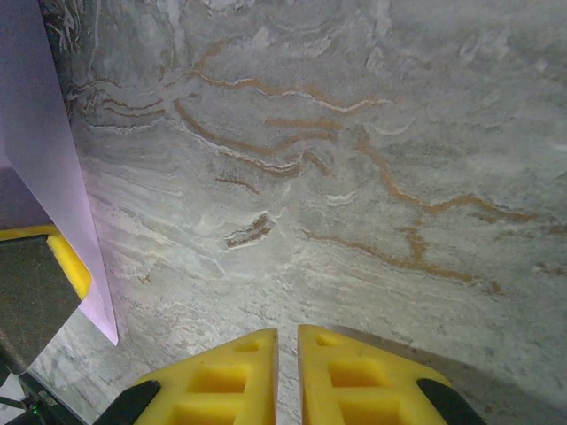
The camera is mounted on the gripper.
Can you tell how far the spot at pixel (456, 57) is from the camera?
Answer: ~63 millimeters.
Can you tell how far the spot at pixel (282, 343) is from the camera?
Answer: ~116 millimeters.
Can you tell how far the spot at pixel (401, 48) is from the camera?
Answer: ~68 millimeters.
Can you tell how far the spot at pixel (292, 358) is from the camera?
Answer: ~115 millimeters.
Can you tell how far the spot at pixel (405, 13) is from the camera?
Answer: ~66 millimeters.
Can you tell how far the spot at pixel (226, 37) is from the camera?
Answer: ~94 millimeters.
